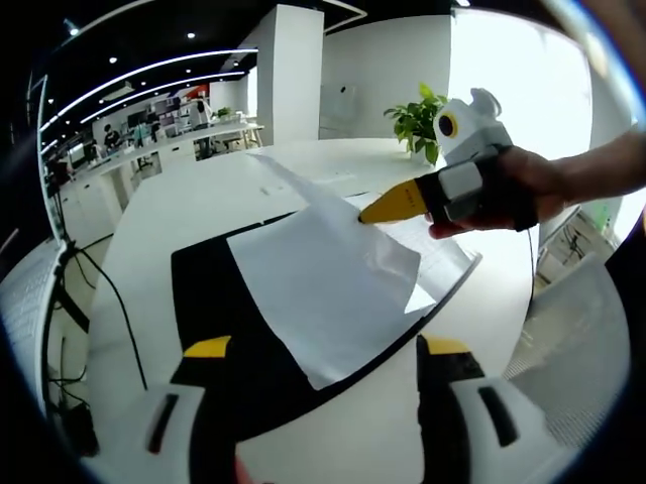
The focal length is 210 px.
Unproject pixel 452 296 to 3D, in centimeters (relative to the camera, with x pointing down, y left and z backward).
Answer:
(7.9, -18.3, -26.1)

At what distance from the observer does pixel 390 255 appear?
165mm

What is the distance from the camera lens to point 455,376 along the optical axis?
61 millimetres

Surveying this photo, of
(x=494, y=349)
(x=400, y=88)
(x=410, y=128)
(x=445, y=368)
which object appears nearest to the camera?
(x=445, y=368)

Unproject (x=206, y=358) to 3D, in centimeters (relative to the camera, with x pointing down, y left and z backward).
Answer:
(5.1, 5.2, -7.2)

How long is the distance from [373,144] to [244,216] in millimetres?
1002

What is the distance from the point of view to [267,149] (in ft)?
3.034

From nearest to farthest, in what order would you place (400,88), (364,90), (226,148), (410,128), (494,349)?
1. (494,349)
2. (410,128)
3. (400,88)
4. (364,90)
5. (226,148)

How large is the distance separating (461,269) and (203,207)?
0.554 metres

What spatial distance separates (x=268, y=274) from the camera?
287 millimetres

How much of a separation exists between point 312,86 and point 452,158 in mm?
3072

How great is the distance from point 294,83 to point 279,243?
2.850 metres

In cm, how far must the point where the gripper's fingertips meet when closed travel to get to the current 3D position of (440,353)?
6.2

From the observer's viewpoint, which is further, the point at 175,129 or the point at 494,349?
the point at 175,129

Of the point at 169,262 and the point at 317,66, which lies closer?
the point at 169,262

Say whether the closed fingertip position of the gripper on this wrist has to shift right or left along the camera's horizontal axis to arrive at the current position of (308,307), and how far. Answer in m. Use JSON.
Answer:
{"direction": "left", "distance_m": 0.024}

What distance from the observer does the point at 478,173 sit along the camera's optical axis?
0.394ft

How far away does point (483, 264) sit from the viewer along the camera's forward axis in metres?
0.317

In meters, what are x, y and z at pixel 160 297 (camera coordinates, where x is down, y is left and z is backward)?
(0.081, 0.239, -0.233)

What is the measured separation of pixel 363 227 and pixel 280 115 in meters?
2.875

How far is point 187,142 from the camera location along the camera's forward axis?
5.508 ft

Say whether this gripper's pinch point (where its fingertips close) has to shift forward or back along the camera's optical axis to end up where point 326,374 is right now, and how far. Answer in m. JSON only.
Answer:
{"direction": "forward", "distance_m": 0.064}

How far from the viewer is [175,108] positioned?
3.076 metres

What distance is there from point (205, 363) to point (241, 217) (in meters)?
0.380

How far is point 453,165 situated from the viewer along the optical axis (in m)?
0.131

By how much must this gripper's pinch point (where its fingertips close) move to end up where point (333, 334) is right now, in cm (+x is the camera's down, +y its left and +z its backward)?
(4.2, -0.5, -10.1)

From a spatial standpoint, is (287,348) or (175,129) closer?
(287,348)
